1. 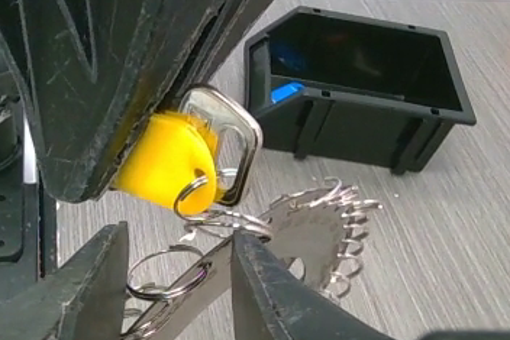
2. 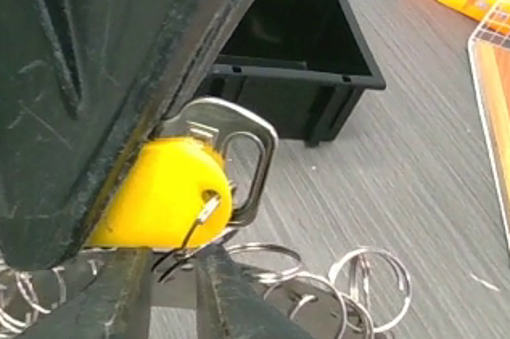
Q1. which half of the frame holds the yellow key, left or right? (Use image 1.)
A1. left

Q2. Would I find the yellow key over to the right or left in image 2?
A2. left

